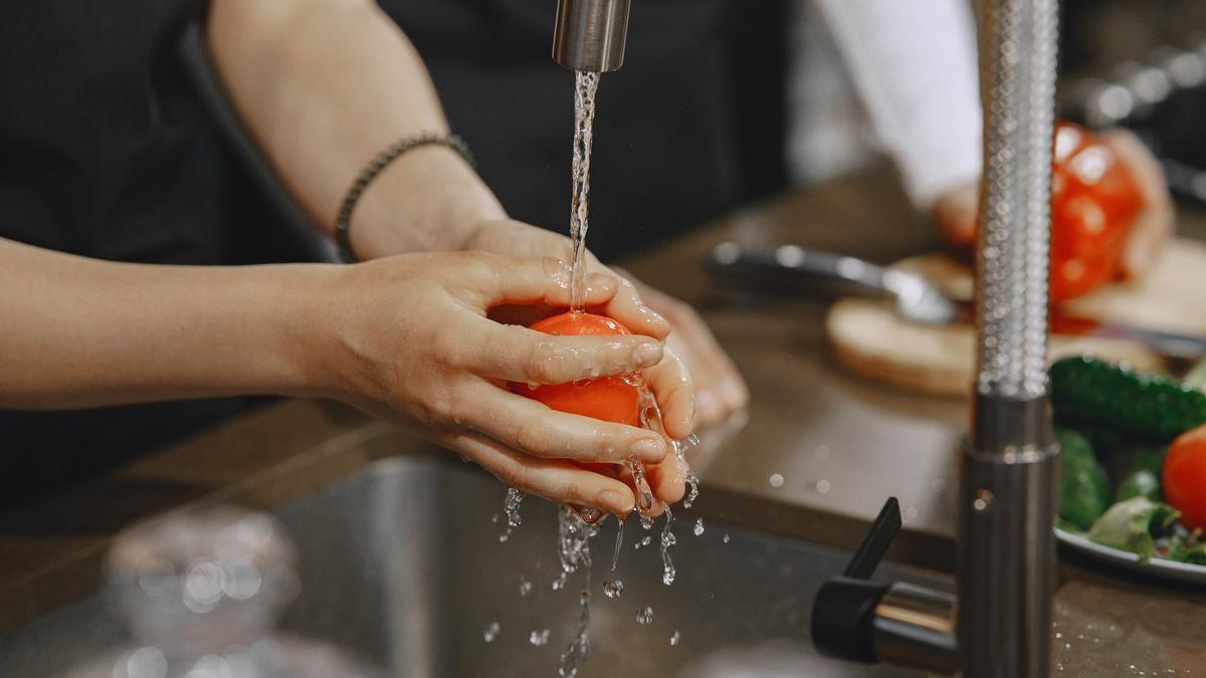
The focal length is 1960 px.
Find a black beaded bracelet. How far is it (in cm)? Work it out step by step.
Location: (376, 170)
Edges: (336, 227), (441, 132)
Span in the image = √((441 − 336)² + (227 − 132)²) = 142 px
True span ≈ 5.9 cm
Depth = focal length × true span ÷ span in the image = 1960 × 5.9 ÷ 142 = 81.4 cm
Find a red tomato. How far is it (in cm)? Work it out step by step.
Location: (1087, 212)
Edges: (1083, 293), (1089, 132)
Span in the image = √((1089 − 1083)² + (293 − 132)²) = 161 px
True span ≈ 8.7 cm
Depth = focal length × true span ÷ span in the image = 1960 × 8.7 ÷ 161 = 105.9 cm
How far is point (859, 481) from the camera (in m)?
0.842
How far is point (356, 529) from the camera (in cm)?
88.3
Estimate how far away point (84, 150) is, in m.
0.855
